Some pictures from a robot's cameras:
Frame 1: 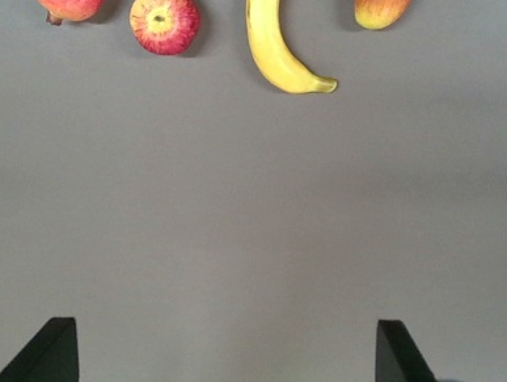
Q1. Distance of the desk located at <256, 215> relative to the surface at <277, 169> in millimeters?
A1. 67mm

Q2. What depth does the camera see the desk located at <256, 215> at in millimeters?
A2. 641mm

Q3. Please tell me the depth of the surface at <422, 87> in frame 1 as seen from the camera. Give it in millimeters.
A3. 576mm

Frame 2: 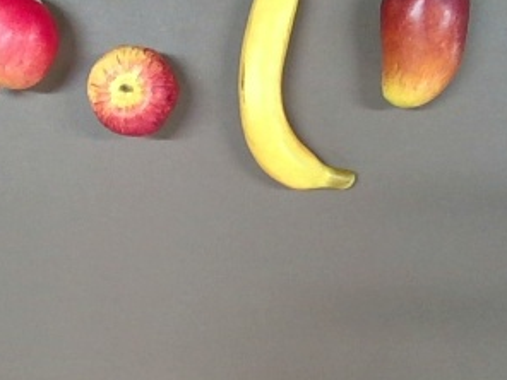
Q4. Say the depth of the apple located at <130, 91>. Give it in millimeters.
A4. 534mm

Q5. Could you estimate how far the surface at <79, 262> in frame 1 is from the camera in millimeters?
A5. 679mm

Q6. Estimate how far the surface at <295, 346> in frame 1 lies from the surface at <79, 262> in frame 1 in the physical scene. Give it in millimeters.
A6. 309mm

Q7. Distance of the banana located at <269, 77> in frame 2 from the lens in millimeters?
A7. 556mm

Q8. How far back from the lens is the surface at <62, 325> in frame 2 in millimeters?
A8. 627mm

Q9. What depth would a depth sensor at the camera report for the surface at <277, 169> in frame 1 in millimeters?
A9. 619mm

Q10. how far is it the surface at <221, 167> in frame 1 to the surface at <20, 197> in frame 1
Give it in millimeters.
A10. 267mm

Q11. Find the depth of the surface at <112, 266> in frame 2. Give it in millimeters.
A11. 617mm

